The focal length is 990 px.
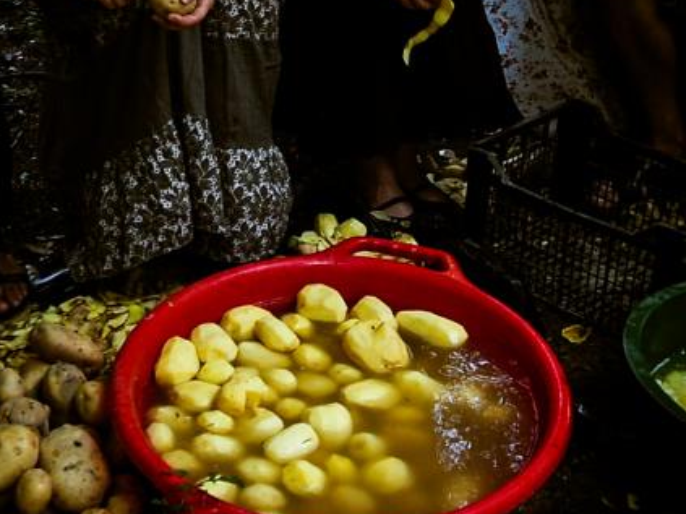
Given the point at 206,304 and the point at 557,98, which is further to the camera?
the point at 557,98

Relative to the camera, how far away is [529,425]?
1841 millimetres

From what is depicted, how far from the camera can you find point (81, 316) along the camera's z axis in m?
2.46

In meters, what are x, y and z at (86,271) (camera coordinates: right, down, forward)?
(-0.64, 0.04, 2.48)

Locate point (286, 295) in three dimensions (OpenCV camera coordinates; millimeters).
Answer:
(-122, 84, 2135)

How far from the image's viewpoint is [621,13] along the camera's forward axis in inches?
118

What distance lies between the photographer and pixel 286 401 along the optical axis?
1.88 m

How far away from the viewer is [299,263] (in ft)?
6.97

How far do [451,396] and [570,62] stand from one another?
171cm

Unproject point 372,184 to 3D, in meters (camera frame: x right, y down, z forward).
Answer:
(0.08, -0.21, 2.88)

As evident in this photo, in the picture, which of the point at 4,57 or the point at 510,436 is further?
the point at 4,57

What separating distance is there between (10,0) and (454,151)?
2.03m

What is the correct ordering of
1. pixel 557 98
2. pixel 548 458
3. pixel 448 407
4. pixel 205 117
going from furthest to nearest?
1. pixel 557 98
2. pixel 205 117
3. pixel 448 407
4. pixel 548 458

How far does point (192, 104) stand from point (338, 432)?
36.9 inches

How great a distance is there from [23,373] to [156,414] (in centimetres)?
41

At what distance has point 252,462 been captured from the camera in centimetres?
173

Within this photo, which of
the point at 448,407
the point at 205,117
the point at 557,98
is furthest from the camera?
the point at 557,98

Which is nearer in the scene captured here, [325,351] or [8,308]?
[325,351]

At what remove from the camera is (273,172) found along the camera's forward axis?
2545mm

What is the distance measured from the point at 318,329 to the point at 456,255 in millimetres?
709

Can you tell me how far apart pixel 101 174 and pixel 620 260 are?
1.33 m

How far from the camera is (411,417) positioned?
1.87m

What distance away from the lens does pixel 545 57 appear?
10.6 feet
